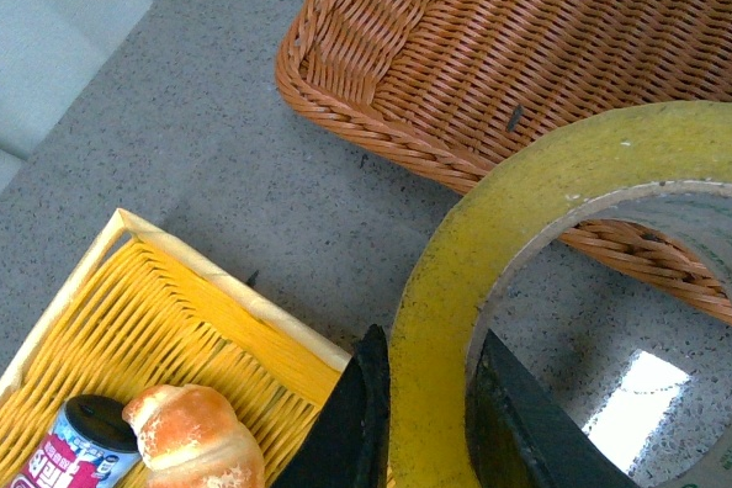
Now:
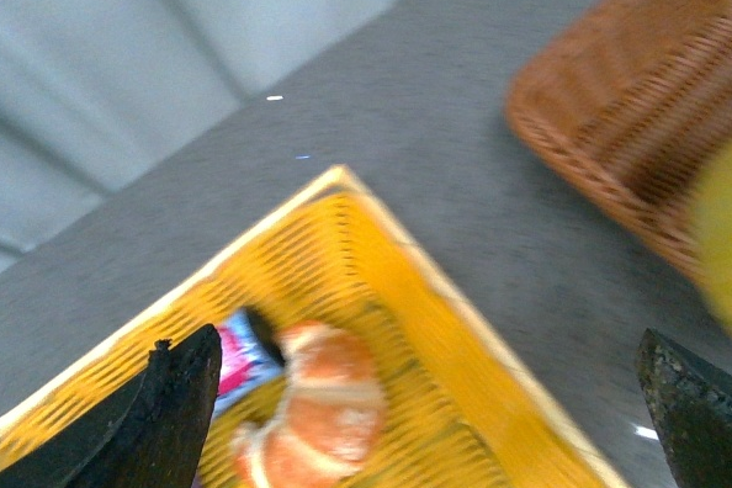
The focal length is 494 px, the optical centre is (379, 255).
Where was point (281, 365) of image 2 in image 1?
[134, 448]
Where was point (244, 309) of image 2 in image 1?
[70, 404]
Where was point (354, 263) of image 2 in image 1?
[187, 304]
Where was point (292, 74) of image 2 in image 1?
[68, 112]
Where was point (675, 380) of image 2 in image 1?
on the gripper
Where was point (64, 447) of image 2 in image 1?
on the gripper
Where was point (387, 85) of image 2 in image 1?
[174, 93]
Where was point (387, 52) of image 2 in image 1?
[164, 56]
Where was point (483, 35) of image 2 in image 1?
[259, 8]
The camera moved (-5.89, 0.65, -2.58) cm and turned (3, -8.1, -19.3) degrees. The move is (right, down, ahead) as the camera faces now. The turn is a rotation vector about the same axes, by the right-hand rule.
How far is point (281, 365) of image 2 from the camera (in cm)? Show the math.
Same point in image 1: (134, 448)
Lens distortion: small
Without the rotation = (134, 448) rotated by (-3, 8.1, 19.3) degrees = (161, 387)
Shift in x = 161 - 281 = -120 px
Pixels from centre = 161 - 379 = -218 px
Depth = (focal length * move right - pixels from centre * move ahead) / shift = (494 * (-5.89) - (-218) * (-2.58)) / (-120) = (-2909.66 - 562.44) / (-120) = -3472.1 / (-120) = 28.9 cm
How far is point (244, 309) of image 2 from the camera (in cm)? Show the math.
Same point in image 1: (70, 404)
Lens distortion: small
Without the rotation = (70, 404) rotated by (-3, 8.1, 19.3) degrees = (123, 327)
Shift in x = 123 - 244 = -121 px
Pixels from centre = 123 - 379 = -256 px
Depth = (focal length * move right - pixels from centre * move ahead) / shift = (494 * (-5.89) - (-256) * (-2.58)) / (-121) = (-2909.66 - 660.48) / (-121) = -3570.14 / (-121) = 29.5 cm
